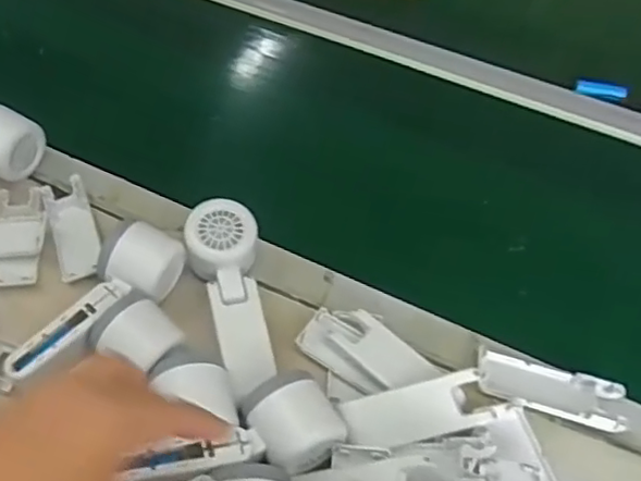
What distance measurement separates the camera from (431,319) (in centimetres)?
57.3

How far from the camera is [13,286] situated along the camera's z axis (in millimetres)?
509

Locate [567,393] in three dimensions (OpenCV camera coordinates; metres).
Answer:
(0.174, 0.114, 0.527)

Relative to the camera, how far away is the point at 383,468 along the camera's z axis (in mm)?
434

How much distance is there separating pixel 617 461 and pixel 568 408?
0.046 metres

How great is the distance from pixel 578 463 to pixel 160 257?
33.5 cm

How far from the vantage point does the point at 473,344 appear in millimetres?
558

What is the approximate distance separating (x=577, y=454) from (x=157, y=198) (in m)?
0.387

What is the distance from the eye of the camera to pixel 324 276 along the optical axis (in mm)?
575

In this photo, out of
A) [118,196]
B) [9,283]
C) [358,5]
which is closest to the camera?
[9,283]

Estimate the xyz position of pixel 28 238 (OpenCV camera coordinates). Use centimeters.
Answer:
(-25.8, -0.2, 53.8)

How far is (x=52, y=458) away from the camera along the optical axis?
281 mm

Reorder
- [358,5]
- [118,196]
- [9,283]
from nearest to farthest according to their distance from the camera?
1. [9,283]
2. [118,196]
3. [358,5]

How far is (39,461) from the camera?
27.8cm

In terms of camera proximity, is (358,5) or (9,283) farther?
(358,5)

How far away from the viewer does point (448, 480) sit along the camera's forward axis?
1.408 ft

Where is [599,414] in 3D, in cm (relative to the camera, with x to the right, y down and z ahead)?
(19.4, 12.7, 52.2)

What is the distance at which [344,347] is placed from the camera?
1.661ft

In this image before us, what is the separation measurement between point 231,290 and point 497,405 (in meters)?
0.211

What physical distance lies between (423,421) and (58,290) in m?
0.311

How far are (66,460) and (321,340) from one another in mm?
257

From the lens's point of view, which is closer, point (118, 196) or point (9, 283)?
point (9, 283)
